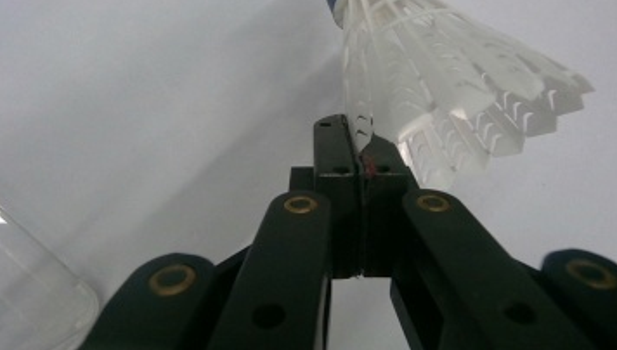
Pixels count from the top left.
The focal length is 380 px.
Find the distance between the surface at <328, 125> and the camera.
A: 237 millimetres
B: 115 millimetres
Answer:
B: 115 millimetres
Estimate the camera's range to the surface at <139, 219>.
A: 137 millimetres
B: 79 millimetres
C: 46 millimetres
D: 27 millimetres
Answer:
A: 137 millimetres
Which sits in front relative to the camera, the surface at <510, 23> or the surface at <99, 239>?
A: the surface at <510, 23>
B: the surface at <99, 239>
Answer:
B: the surface at <99, 239>
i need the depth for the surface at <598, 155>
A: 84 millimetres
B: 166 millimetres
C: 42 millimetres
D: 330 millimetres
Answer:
B: 166 millimetres
